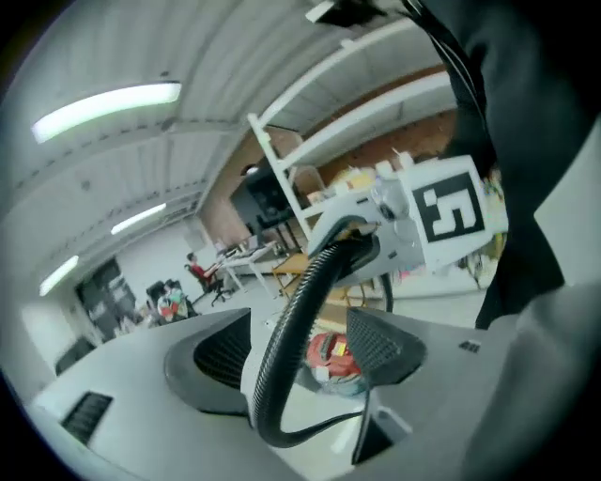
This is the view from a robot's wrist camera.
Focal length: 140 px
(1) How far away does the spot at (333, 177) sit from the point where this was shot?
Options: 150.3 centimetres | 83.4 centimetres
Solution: 150.3 centimetres
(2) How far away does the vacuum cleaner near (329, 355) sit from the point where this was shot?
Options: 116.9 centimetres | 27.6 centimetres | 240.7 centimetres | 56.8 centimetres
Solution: 56.8 centimetres
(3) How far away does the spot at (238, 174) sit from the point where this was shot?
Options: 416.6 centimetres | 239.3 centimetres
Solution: 239.3 centimetres
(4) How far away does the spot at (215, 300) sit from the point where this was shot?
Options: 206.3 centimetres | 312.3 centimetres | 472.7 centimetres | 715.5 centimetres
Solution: 312.3 centimetres
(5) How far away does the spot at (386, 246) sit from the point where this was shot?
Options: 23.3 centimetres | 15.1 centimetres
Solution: 15.1 centimetres
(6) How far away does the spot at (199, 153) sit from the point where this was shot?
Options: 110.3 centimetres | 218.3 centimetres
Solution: 218.3 centimetres
